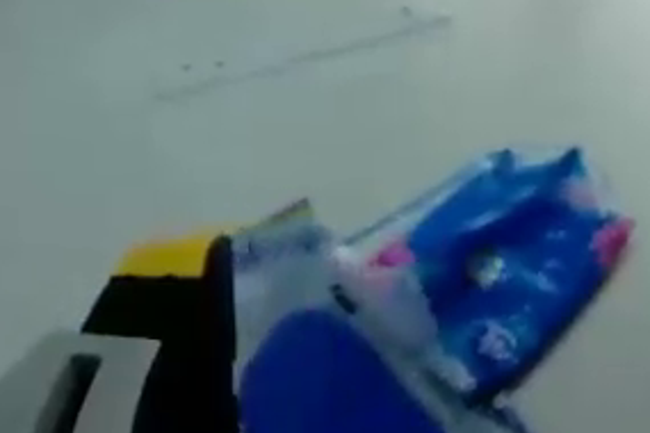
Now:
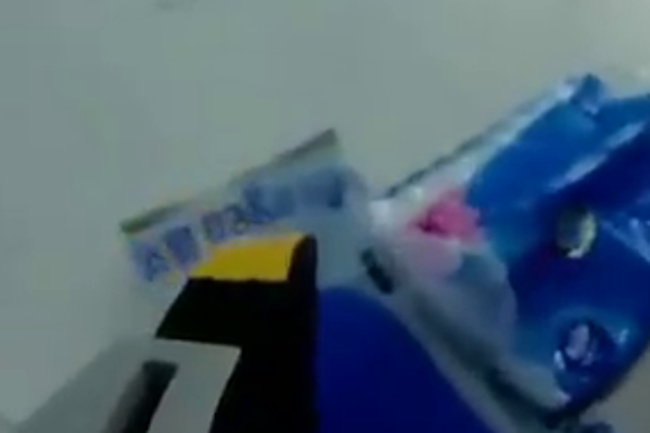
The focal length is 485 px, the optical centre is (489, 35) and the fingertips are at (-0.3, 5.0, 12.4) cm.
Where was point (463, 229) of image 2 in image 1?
[404, 263]
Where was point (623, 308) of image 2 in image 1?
[522, 321]
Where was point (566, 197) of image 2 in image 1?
[473, 239]
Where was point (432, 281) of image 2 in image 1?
[381, 303]
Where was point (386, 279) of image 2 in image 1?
[350, 303]
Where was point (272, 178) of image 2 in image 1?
[259, 235]
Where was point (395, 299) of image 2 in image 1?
[357, 318]
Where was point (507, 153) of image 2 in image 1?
[439, 209]
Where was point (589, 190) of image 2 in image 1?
[494, 234]
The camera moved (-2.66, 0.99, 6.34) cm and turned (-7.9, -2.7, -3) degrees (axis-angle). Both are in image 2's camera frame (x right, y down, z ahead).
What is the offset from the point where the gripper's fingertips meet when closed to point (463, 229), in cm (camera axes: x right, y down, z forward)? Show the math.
Match in image 1: (404, 263)
Lens distortion: too large to triangulate
Estimated depth ≈ 16.3 cm
Right of the camera ≈ -0.9 cm
Down from the camera ≈ 6.9 cm
From the fingertips = (right, down, depth) - fingertips = (-0.9, 6.9, 16.3) - (-0.3, 5.0, 12.4) = (-0.6, 1.9, 3.9) cm
Would closing now pinch that exact spot? no
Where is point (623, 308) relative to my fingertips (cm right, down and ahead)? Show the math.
Match in image 1: (522, 321)
Lens distortion: too large to triangulate
Estimated depth ≈ 13.9 cm
Right of the camera ≈ 4.5 cm
Down from the camera ≈ 9.2 cm
From the fingertips = (right, down, depth) - fingertips = (4.5, 9.2, 13.9) - (-0.3, 5.0, 12.4) = (4.8, 4.2, 1.5) cm
Would closing now pinch that exact spot? no
